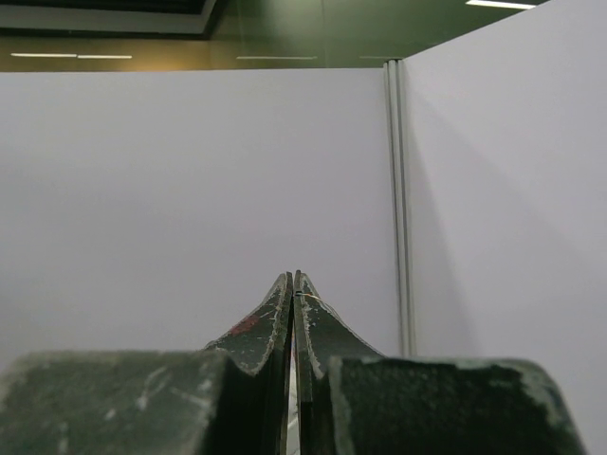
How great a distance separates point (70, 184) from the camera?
0.684 meters

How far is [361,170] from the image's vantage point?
877 millimetres

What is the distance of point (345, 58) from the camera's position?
184.3 centimetres

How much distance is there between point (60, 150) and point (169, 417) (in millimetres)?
792

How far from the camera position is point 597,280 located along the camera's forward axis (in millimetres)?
535

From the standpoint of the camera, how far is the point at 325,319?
97 millimetres

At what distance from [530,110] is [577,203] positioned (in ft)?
0.541

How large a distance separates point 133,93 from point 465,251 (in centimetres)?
72.8

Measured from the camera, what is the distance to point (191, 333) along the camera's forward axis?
79.0 cm

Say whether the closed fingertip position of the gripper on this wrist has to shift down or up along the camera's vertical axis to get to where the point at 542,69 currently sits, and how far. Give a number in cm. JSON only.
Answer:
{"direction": "up", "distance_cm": 26.8}

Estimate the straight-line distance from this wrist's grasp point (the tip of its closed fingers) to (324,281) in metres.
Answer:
0.742

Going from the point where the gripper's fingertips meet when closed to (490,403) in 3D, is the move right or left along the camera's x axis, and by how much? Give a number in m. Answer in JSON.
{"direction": "right", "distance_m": 0.020}

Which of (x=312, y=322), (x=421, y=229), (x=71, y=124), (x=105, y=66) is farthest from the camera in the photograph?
(x=105, y=66)

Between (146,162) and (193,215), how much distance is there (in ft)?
0.448

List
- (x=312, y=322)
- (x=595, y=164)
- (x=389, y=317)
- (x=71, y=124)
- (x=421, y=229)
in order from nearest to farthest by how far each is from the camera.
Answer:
(x=312, y=322), (x=595, y=164), (x=71, y=124), (x=421, y=229), (x=389, y=317)

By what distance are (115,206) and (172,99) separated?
236mm

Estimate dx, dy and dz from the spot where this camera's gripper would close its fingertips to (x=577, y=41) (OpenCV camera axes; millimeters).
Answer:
(389, -287, 368)

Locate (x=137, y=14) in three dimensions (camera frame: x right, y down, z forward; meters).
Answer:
(-1.323, -1.728, 2.939)

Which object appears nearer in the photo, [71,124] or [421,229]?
[71,124]

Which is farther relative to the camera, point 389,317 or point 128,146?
point 389,317

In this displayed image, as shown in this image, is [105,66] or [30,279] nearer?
[30,279]

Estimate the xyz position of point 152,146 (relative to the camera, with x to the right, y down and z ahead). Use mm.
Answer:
(-295, -164, 721)

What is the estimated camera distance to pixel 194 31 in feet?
10.111

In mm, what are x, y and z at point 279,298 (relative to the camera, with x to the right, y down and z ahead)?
(-7, 21, 114)

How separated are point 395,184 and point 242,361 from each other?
88.0 centimetres

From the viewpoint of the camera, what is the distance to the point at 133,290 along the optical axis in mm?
740

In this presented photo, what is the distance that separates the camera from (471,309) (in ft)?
2.537
